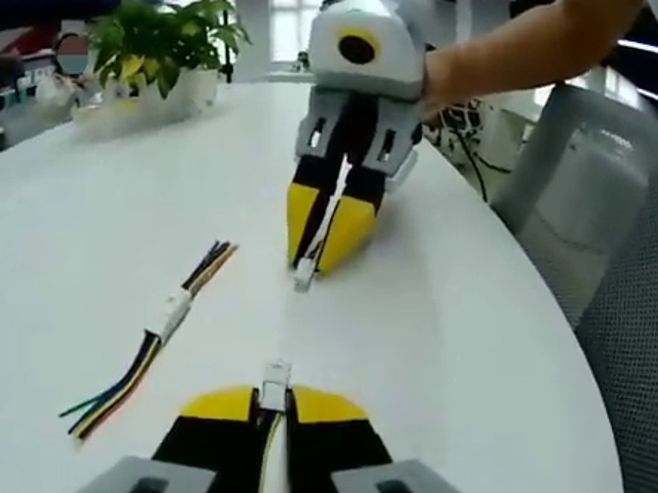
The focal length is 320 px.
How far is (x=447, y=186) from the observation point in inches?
14.04

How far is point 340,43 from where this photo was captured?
16.2 centimetres

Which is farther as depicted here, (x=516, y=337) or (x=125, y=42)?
(x=125, y=42)

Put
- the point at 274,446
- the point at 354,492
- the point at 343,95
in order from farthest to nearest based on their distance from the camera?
the point at 343,95 > the point at 274,446 > the point at 354,492

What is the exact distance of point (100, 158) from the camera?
391 mm

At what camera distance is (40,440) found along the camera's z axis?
0.235ft

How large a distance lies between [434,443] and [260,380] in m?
0.08

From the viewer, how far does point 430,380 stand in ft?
0.44

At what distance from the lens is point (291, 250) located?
0.19 meters

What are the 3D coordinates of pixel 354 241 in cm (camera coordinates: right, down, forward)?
(1.5, -0.3, 18.5)

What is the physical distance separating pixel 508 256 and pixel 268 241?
198mm

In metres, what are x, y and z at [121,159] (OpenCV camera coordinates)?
(-0.306, -0.132, 0.381)

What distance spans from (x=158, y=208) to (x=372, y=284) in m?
0.20

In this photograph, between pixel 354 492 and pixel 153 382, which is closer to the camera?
pixel 354 492

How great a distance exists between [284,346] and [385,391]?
0.174ft

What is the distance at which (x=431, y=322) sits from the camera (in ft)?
0.55

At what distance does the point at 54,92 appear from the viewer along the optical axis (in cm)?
87.6

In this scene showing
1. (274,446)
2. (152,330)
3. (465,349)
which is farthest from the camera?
(465,349)

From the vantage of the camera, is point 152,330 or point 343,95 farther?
point 343,95

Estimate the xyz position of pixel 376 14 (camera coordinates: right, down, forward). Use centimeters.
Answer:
(3.4, -13.2, 14.3)

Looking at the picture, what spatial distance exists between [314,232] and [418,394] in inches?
4.48

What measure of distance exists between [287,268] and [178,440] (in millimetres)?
143

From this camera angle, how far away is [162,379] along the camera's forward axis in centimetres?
11.9
